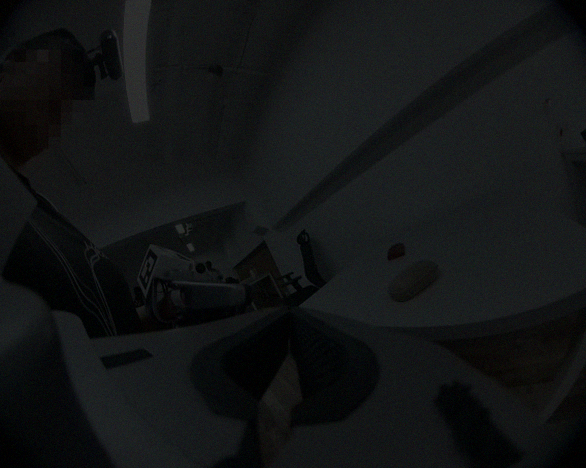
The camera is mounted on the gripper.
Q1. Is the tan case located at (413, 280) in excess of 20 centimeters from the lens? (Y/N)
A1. Y

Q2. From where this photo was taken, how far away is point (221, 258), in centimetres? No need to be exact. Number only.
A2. 472

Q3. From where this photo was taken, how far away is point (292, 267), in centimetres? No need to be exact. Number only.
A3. 242

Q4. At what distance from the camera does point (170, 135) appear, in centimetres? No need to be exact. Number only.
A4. 156

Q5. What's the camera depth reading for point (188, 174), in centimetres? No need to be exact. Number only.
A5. 204

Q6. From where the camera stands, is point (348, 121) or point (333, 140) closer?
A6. point (348, 121)

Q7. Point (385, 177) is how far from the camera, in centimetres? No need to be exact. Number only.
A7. 106

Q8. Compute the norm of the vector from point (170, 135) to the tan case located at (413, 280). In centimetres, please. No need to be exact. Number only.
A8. 273

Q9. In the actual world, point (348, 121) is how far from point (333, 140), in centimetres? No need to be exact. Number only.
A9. 20

